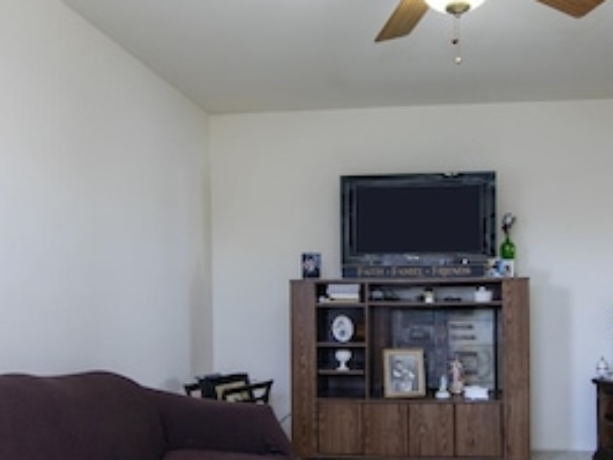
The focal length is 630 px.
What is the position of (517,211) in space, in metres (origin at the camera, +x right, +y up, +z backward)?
(1.52, 0.12, -4.46)

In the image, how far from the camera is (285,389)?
15.5 feet

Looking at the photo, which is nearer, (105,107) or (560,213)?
(105,107)

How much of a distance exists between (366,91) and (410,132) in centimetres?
55

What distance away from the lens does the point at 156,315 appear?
12.8ft

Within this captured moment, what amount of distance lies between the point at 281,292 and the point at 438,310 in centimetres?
118

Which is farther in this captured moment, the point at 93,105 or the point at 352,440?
the point at 352,440

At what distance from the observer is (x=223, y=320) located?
483cm

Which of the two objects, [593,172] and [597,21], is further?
[593,172]

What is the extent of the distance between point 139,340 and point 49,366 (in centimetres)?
85

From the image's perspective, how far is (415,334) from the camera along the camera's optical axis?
4.46 m

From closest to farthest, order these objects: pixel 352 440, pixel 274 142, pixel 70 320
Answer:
pixel 70 320, pixel 352 440, pixel 274 142

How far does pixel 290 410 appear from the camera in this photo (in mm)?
4625

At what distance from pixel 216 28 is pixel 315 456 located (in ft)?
8.79

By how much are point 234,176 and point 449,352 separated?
2.07 m

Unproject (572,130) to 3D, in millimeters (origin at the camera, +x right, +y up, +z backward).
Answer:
(1909, 693, -4460)

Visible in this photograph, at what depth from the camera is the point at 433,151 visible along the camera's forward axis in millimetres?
4633

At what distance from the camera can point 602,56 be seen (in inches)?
141

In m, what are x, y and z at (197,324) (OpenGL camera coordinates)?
(-0.75, -0.69, -4.52)

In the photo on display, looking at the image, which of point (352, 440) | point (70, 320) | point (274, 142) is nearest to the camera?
point (70, 320)

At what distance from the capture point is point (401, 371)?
14.0ft

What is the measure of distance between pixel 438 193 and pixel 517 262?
2.53ft

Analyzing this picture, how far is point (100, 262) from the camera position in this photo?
330 cm
